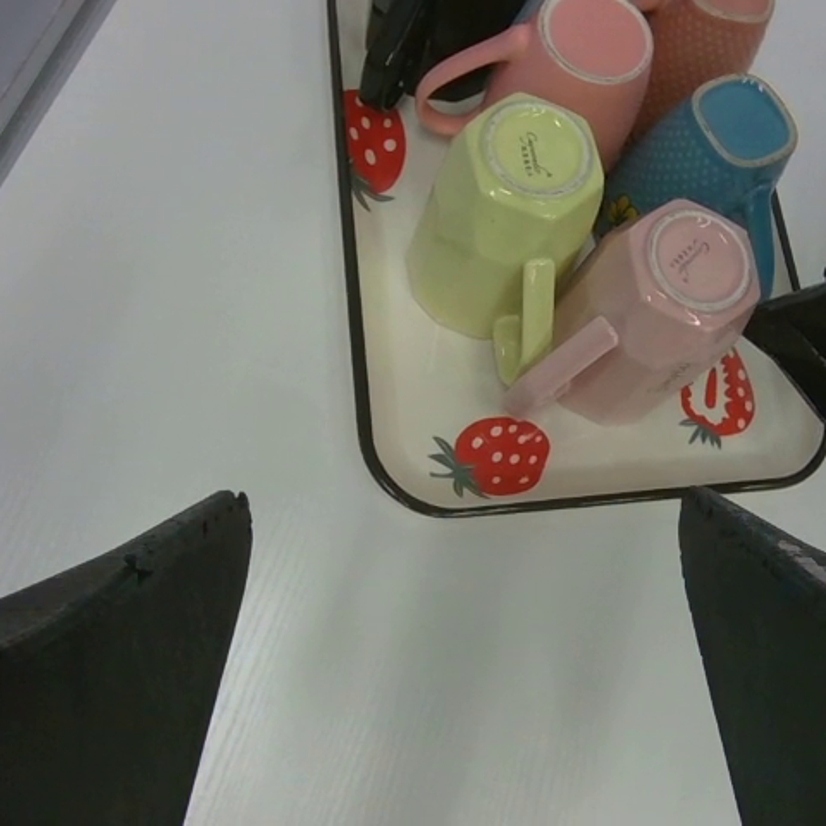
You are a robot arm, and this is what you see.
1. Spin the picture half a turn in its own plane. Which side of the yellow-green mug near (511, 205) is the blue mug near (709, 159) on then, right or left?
Left.
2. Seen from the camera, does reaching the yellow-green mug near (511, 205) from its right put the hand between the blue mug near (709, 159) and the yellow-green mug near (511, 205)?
Yes.
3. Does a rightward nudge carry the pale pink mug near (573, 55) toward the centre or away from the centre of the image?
Away from the centre.
